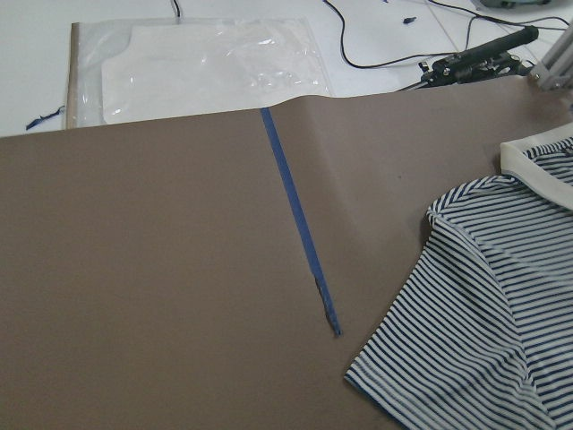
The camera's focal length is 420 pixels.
1. For this image, determine the depth of pixel (302, 408). Tell me briefly.
12.6 inches.
2. Pixel (7, 166): less than 6.4 inches from camera?
Nope.
3. Camera-wise, pixel (112, 374) or pixel (178, 80), which is closer? Tell me briefly.
Looks like pixel (112, 374).
4. Depth estimate for pixel (449, 304), please. Answer in a sentence.
The depth is 15.0 inches.
